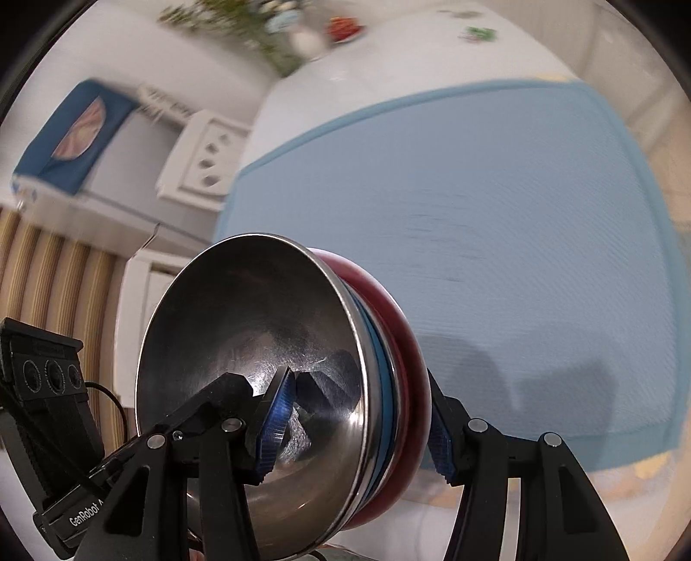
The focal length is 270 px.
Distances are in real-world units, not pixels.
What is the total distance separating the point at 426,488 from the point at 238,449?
0.23 m

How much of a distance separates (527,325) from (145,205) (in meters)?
1.25

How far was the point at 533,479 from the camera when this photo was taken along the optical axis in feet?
0.17

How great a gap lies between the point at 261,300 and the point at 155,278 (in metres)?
0.56

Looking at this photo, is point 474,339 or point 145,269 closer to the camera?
point 474,339

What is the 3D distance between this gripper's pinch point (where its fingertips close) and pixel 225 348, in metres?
0.07

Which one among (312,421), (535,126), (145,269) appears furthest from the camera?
(145,269)

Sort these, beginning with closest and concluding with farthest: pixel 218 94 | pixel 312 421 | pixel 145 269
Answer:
pixel 312 421 → pixel 145 269 → pixel 218 94

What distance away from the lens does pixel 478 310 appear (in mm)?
226

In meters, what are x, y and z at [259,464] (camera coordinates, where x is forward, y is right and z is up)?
(0.066, -0.026, -0.047)

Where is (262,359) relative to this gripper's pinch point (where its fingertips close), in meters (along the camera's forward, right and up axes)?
(0.007, -0.047, 0.007)

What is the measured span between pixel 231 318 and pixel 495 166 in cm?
30.0

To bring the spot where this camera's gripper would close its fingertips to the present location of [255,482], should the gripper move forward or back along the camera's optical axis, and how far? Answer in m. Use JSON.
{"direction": "back", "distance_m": 0.067}

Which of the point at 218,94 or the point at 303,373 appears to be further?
the point at 218,94

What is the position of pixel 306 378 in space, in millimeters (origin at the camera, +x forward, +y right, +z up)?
(125, -20, -36)

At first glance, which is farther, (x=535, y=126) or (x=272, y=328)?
(x=535, y=126)

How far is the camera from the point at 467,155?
0.26 m

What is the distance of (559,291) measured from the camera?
0.18 metres

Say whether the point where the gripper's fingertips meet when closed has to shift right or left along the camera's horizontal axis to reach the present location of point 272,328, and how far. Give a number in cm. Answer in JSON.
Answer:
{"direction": "left", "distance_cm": 4.0}

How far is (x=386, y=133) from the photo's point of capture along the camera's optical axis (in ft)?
1.07

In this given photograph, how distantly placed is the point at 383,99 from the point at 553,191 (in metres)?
0.33

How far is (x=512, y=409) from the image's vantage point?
0.619 feet

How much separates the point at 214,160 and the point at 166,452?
80.5cm

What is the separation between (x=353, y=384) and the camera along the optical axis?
0.11m

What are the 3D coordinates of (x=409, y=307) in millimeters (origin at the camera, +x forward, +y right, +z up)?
(263, 63, -1)

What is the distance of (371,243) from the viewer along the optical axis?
0.997 ft

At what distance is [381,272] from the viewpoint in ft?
0.95
